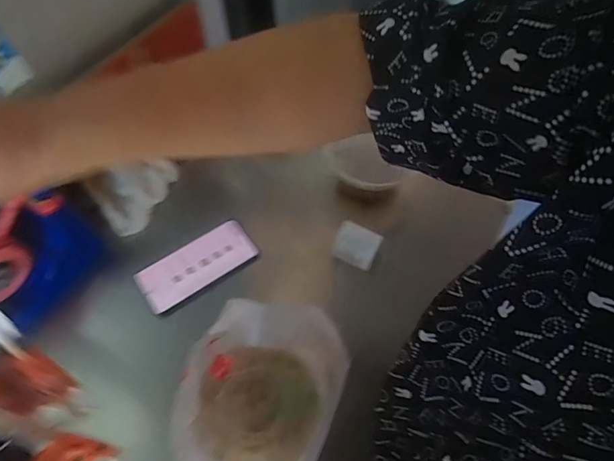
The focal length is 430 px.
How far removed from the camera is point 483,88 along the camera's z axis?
9.01 inches

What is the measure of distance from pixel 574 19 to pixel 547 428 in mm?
209

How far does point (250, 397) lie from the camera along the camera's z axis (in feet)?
1.377

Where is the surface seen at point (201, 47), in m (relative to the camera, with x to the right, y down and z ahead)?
(-0.177, -0.306, 0.729)

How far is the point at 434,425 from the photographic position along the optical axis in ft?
1.053

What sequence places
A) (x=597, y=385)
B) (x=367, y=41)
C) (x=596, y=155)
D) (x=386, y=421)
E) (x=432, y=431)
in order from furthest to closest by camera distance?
(x=386, y=421) > (x=432, y=431) > (x=367, y=41) > (x=597, y=385) > (x=596, y=155)

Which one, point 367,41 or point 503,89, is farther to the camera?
point 367,41

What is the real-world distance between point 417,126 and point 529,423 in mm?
185

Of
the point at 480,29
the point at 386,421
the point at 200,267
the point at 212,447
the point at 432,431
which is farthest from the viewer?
the point at 200,267

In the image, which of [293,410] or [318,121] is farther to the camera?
[293,410]

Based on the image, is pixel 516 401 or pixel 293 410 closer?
pixel 516 401

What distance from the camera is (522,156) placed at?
0.766 ft

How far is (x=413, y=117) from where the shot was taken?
0.874 ft

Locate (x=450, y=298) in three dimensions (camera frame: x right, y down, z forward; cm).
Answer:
(8.9, 4.2, 26.6)

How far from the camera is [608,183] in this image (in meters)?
0.176

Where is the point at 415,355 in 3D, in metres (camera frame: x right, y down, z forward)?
(0.079, 0.091, 0.311)

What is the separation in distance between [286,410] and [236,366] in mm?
65

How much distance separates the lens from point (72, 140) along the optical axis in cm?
20.1

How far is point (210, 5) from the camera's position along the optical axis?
2.350 ft

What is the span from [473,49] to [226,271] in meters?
0.439

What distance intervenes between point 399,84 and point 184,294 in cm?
41.5

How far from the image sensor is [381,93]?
0.870ft

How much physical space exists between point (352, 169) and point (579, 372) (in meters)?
0.394
